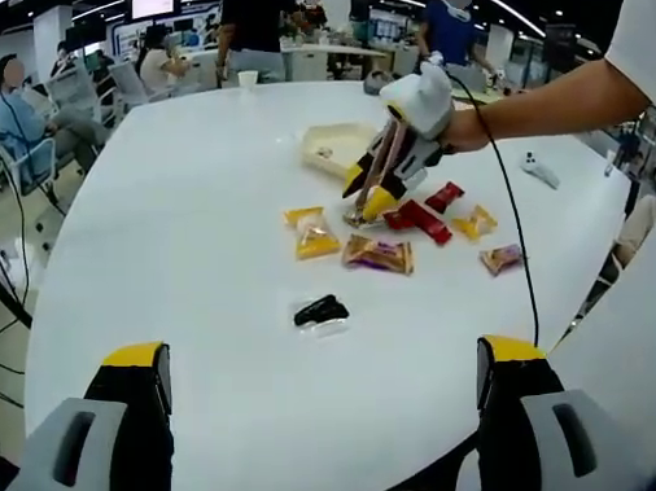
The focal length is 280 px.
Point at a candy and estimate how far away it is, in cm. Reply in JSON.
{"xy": [361, 253], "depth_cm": 30.6}
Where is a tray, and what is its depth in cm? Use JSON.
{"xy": [332, 147], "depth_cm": 54.6}
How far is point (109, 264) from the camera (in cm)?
27.9
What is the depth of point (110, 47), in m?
3.289
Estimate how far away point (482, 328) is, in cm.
24.5
